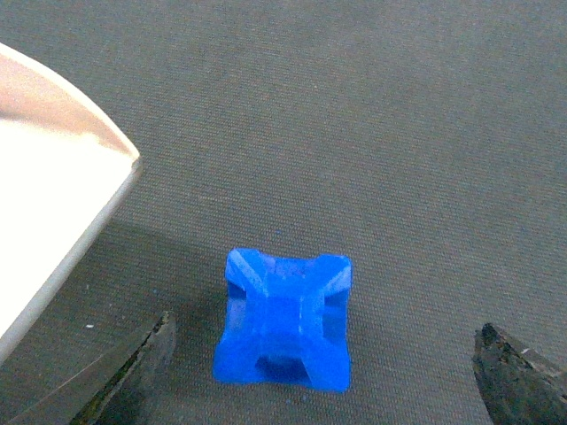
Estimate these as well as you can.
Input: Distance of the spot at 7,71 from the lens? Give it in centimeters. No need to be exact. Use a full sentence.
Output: From the viewpoint of this photo, the spot at 7,71 is 12 cm away.
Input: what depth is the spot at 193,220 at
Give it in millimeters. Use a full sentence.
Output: The distance from the camera to the spot at 193,220 is 218 mm.
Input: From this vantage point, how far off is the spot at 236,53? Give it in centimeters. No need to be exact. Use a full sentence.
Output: Looking through the camera, the spot at 236,53 is about 26 cm away.
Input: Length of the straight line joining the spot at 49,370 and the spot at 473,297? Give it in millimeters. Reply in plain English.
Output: Straight-line distance, the spot at 49,370 to the spot at 473,297: 241 mm.
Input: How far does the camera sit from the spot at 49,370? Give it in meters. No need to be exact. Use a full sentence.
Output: The depth of the spot at 49,370 is 0.19 m.
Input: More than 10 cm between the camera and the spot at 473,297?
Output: yes
